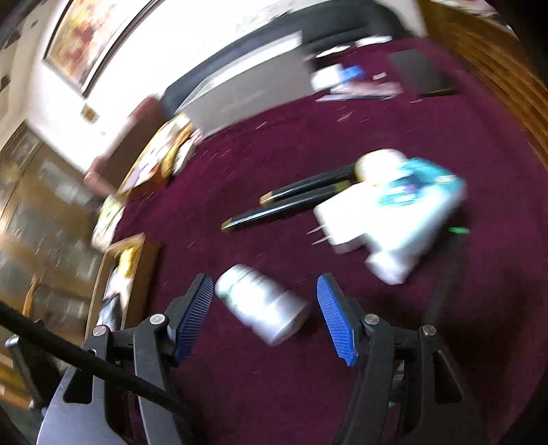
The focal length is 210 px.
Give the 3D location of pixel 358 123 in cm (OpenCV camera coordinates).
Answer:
(12.8, -13.7, 24.0)

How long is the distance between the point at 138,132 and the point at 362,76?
5.367ft

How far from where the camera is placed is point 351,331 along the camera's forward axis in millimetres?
69

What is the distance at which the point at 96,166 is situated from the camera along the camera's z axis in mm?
1044

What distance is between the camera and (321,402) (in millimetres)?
120

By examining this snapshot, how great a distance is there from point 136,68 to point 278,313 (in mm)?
2153

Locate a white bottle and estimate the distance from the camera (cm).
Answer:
[262, 305], 15.1 cm

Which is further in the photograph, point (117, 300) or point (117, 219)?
point (117, 219)

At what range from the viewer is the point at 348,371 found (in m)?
0.12

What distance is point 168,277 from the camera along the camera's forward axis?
289mm

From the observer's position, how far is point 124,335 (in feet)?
0.22

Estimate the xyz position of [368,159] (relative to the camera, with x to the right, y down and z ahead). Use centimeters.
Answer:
(9.6, -6.1, 17.0)

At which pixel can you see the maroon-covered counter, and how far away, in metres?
(274,144), 0.307 metres

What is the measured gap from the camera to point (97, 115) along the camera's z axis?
1625mm

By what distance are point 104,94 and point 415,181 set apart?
8.422 feet

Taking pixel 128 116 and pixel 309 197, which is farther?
pixel 128 116

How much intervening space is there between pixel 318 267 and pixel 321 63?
1.561 ft

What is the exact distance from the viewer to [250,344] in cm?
17.9

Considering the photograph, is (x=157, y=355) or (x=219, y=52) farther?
(x=219, y=52)
